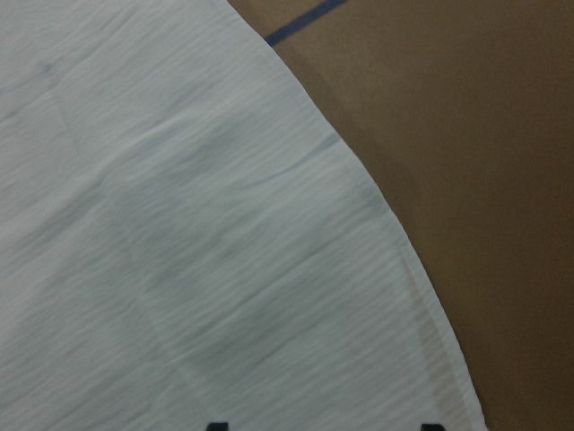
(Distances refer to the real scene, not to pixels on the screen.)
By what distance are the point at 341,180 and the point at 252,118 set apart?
7.3cm

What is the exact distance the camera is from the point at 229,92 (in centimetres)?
28.0

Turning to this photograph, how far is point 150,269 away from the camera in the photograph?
262 mm

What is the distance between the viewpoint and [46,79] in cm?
32.6

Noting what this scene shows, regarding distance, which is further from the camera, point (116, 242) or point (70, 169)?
point (70, 169)

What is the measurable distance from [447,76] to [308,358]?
0.188 metres

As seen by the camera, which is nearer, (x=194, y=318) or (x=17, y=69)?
(x=194, y=318)

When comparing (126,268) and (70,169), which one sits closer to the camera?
(126,268)

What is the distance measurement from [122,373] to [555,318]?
244 mm

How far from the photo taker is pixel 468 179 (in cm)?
23.7

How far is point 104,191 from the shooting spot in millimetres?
282

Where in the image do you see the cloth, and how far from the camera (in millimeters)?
(180, 224), 264 millimeters

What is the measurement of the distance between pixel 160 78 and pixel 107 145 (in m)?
0.061

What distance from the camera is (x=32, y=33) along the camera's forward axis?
342 mm

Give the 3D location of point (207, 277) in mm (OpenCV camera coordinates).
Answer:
(-49, 39, 254)

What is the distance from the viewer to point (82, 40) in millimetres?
328

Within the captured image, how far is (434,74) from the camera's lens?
10.13 inches

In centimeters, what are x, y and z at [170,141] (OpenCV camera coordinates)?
(-7.9, -4.9, 28.0)
